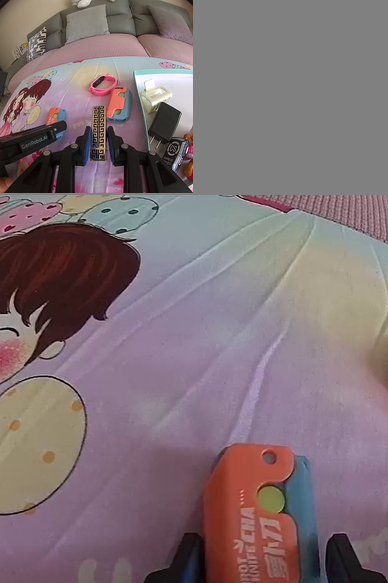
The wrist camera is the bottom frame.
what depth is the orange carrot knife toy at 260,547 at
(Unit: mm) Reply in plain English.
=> The orange carrot knife toy at 260,547 sits 97 mm from the camera.
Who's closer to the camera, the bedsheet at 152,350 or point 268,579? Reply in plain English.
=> Of the two, the bedsheet at 152,350 and point 268,579, the one nearest the camera is point 268,579.
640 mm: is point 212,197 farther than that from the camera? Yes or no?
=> no
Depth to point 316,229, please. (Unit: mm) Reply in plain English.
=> Measured from the camera, point 316,229 is 244 mm away.
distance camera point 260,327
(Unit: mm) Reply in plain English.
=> In camera coordinates, point 260,327 has a depth of 173 mm.
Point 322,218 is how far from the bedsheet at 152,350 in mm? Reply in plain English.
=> The estimated distance from point 322,218 to the bedsheet at 152,350 is 216 mm.
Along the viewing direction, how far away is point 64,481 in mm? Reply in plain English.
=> From where the picture was taken, point 64,481 is about 129 mm away.
